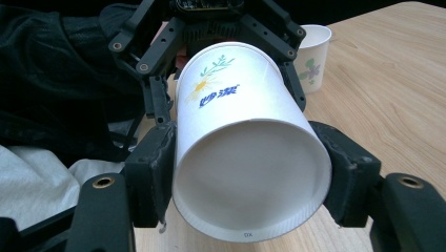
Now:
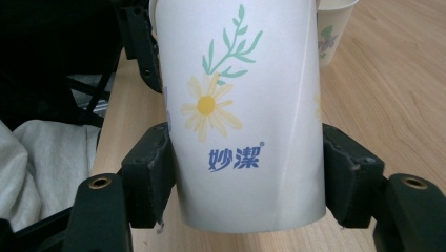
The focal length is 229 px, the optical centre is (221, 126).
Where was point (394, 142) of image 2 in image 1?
[380, 145]
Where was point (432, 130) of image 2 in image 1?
[412, 132]
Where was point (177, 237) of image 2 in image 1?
[203, 239]
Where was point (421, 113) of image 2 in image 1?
[401, 120]
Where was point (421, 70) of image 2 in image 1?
[399, 85]
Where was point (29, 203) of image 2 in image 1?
hidden
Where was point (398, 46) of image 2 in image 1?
[377, 67]
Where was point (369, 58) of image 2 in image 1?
[354, 79]
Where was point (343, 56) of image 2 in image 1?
[331, 80]
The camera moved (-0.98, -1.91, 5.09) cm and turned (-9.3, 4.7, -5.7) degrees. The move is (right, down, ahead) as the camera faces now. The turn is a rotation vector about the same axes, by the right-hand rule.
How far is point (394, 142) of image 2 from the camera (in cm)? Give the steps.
In image 1: (380, 145)
Lens distortion: small
With the camera's turn undone = (380, 145) rotated by (9.3, -4.7, 5.7) degrees = (352, 122)
Disparity in x = 352 - 394 = -42 px
Pixels from centre = 352 - 221 = 131 px
Depth = (focal length * move right - pixels from centre * move ahead) / disparity = (229 * (-0.98) - 131 * 5.09) / (-42) = (-224.42 - 666.79) / (-42) = -891.21 / (-42) = 21.2 cm
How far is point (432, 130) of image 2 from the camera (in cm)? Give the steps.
In image 1: (412, 132)
Lens distortion: small
With the camera's turn undone = (412, 132) rotated by (9.3, -4.7, 5.7) degrees = (383, 112)
Disparity in x = 383 - 432 = -49 px
Pixels from centre = 383 - 221 = 162 px
Depth = (focal length * move right - pixels from centre * move ahead) / disparity = (229 * (-0.98) - 162 * 5.09) / (-49) = (-224.42 - 824.58) / (-49) = -1049 / (-49) = 21.4 cm
